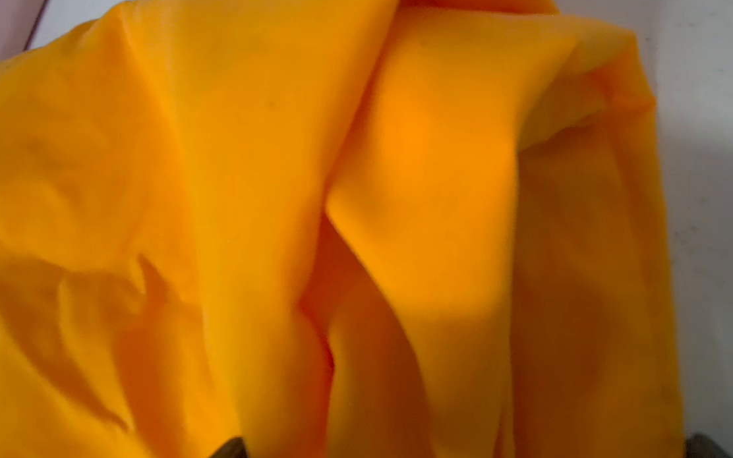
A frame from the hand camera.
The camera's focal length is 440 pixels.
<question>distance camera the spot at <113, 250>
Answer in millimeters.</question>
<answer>157</answer>
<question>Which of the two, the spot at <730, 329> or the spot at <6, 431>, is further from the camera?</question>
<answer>spot at <6, 431></answer>
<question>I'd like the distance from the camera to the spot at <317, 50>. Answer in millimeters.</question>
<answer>78</answer>
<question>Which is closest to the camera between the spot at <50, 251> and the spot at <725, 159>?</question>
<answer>spot at <725, 159></answer>
